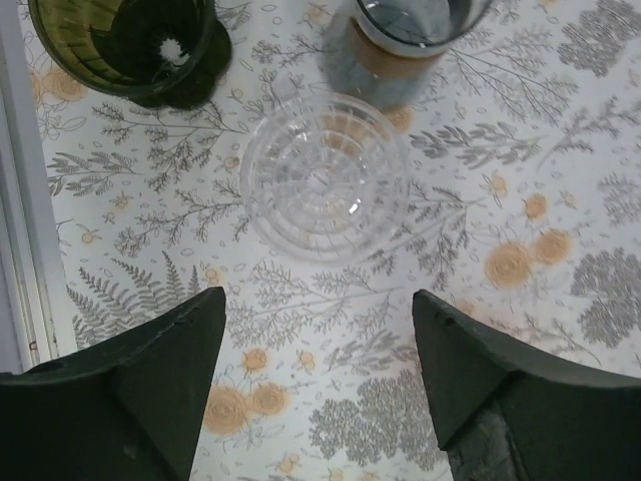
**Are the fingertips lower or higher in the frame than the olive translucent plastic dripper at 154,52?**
The fingertips are lower in the frame.

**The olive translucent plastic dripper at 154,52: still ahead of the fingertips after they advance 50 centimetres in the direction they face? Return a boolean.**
False

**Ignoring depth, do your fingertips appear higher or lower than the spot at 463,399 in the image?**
The fingertips are higher in the image.

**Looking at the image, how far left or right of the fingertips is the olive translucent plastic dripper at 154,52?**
Just about 5.1 inches to the left.

